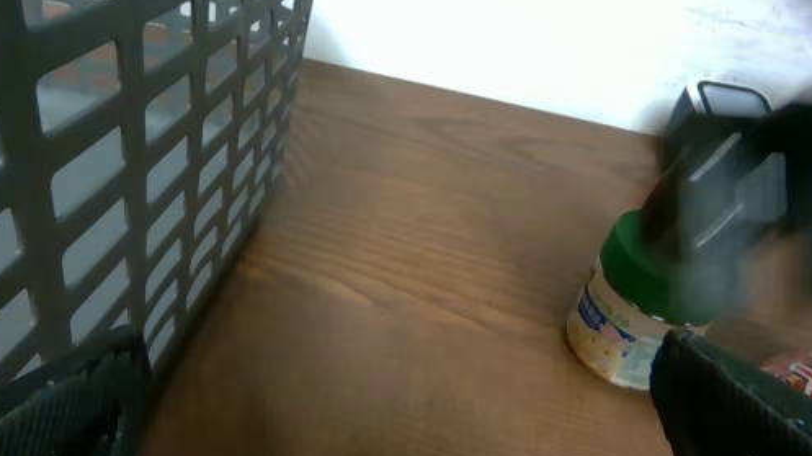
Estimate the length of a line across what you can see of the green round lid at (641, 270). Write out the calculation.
Actual span ≈ 5.6 cm
Endpoints: (611, 233), (684, 322)
Span in pixels = sqrt((684 - 611)^2 + (322 - 233)^2) = 115 px
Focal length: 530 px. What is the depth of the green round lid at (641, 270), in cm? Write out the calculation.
Depth = focal length * actual span / span in pixels = 530 * 5.6 / 115 = 25.8 cm
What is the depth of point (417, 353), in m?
0.299
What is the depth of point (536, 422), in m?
0.275
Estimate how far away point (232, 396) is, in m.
0.258
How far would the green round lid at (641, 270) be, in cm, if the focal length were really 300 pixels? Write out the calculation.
Depth = focal length * actual span / span in pixels = 300 * 5.6 / 115 = 14.6 cm
